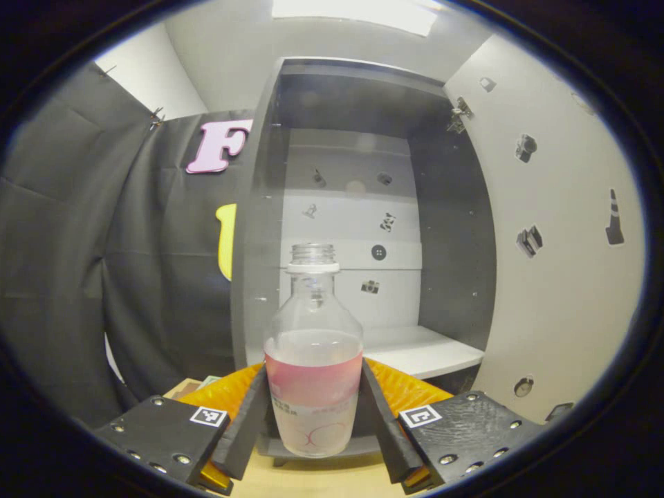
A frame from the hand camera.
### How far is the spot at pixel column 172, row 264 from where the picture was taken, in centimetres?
64.3 cm

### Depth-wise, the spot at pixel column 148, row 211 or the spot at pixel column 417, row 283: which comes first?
the spot at pixel column 417, row 283

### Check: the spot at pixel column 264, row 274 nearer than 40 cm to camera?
yes

